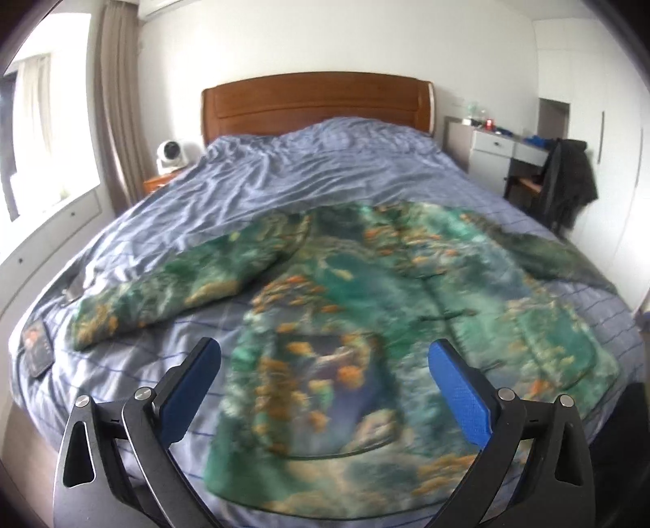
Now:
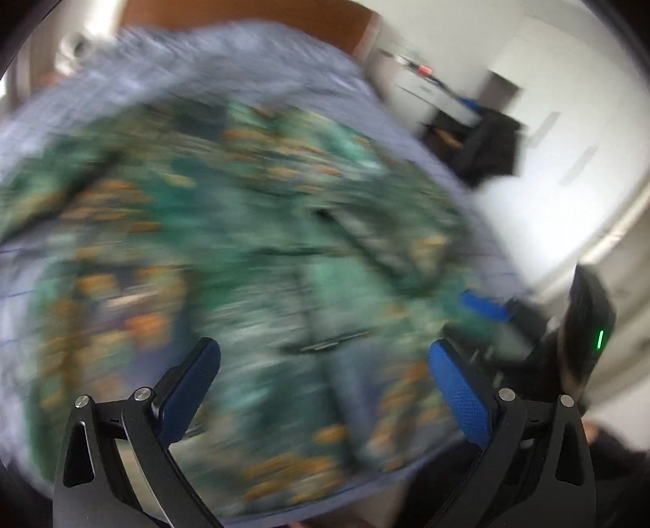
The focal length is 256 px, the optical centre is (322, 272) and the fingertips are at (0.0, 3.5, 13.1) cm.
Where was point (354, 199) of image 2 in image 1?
[475, 271]
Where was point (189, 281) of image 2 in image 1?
[374, 342]
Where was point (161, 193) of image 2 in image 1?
[334, 284]
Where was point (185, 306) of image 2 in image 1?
[376, 359]
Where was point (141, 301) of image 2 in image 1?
[341, 358]
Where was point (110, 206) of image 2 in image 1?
[293, 294]
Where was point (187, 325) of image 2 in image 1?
[382, 372]
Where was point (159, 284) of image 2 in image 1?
[353, 346]
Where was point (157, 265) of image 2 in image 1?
[350, 334]
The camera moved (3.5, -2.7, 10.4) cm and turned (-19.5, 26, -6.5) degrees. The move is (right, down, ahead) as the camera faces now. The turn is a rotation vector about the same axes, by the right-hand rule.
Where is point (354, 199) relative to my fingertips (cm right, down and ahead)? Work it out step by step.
Match in image 1: (475, 271)
Lens distortion: too large to triangulate
Depth by eye ≈ 34.7 cm
Right of the camera ≈ 4.5 cm
Down from the camera ≈ -10.3 cm
Offset = (right, down, depth) − fingertips = (4.5, -10.3, 34.7) − (0.0, 3.5, 13.1) = (4.5, -13.8, 21.6) cm
Is that point where the fingertips would close? no
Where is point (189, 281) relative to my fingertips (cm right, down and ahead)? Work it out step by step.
Match in image 1: (374, 342)
Lens distortion: too large to triangulate
Depth by eye ≈ 18.7 cm
Right of the camera ≈ -10.8 cm
Down from the camera ≈ 0.7 cm
Offset = (right, down, depth) − fingertips = (-10.8, 0.7, 18.7) − (0.0, 3.5, 13.1) = (-10.8, -2.8, 5.6) cm
Is that point where the fingertips would close? no
